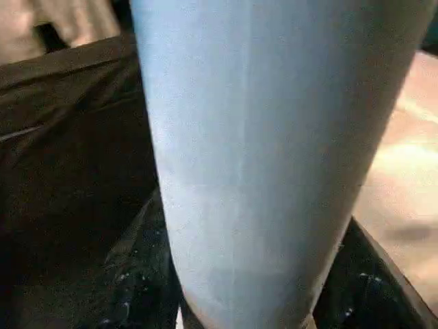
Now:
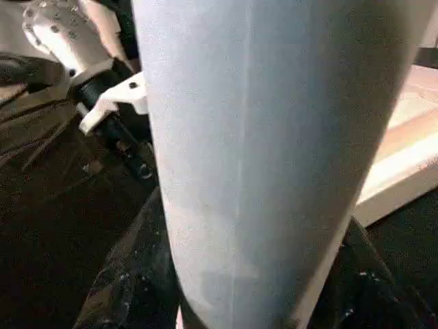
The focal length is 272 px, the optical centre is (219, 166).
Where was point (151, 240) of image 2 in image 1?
on the gripper
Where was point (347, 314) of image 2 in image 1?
on the gripper
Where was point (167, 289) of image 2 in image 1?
on the gripper
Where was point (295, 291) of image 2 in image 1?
on the gripper
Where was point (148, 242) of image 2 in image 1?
on the gripper
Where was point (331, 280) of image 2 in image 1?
on the gripper
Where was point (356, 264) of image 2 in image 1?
on the gripper
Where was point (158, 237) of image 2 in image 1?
on the gripper
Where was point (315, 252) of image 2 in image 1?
on the gripper
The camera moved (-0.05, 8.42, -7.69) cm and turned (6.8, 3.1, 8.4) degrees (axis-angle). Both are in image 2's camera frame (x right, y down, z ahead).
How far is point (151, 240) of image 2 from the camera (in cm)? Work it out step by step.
Same point in image 1: it moves with the camera, so can't triangulate
Depth by eye ≈ 6.9 cm
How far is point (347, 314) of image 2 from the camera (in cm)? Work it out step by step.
Same point in image 1: it moves with the camera, so can't triangulate
Depth by eye ≈ 6.5 cm
